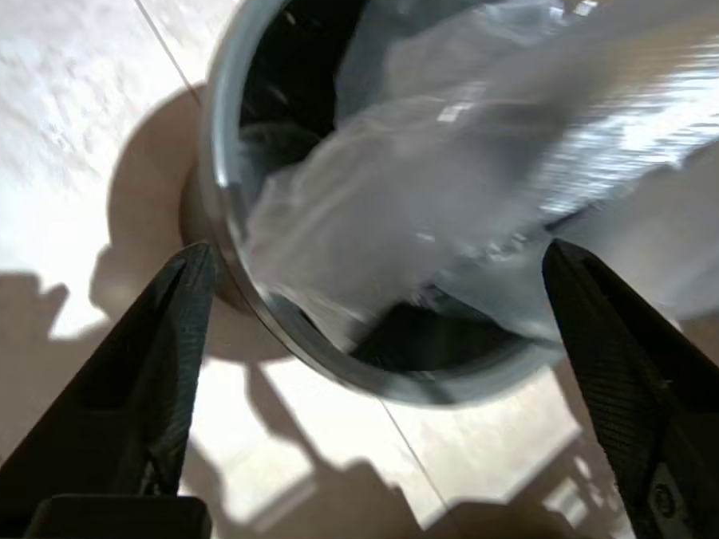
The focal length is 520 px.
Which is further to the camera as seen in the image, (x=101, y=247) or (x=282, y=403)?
(x=282, y=403)

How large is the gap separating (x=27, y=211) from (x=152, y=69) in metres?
0.17

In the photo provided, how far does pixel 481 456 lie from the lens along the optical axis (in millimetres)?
660

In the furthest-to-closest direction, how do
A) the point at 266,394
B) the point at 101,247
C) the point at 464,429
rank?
the point at 464,429 → the point at 266,394 → the point at 101,247

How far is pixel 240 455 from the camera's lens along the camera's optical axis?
51.1cm

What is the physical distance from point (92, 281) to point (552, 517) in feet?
2.15

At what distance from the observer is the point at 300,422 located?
543 mm

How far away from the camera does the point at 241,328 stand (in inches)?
20.38

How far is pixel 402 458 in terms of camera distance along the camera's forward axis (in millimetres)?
603

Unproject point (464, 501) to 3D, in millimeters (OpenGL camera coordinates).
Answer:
(128, -288, -644)

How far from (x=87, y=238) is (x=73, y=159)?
0.07 meters

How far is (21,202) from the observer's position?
0.43m

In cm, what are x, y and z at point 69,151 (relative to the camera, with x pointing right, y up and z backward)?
(-26.0, 10.6, -45.0)

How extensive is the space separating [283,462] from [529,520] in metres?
0.37

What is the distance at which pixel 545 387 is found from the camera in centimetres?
71.5

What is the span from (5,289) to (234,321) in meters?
0.20

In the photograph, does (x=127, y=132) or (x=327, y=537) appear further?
(x=327, y=537)

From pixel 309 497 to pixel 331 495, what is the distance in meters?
0.03

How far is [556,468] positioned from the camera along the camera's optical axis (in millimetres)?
723

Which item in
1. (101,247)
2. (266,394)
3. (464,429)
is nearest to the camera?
(101,247)

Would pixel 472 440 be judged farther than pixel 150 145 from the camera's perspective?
Yes

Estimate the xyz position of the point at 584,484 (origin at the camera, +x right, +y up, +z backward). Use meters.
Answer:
(0.318, -0.307, -0.749)

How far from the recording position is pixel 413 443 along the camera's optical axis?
2.006 feet
